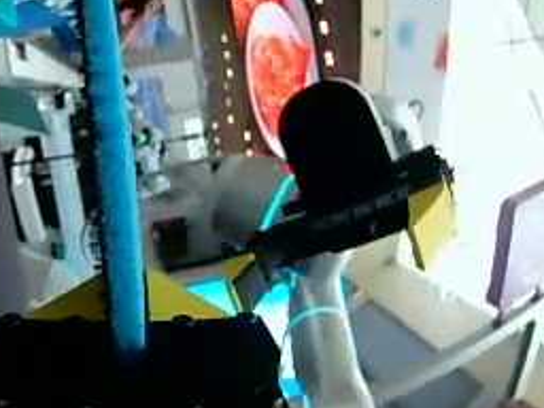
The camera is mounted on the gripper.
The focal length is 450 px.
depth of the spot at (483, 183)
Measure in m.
I'd estimate 6.04 m.
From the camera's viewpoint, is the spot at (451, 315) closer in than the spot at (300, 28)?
Yep.
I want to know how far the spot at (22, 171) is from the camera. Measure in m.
Looks like 3.09 m.
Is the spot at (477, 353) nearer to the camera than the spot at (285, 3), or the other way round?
I'd say the spot at (477, 353).
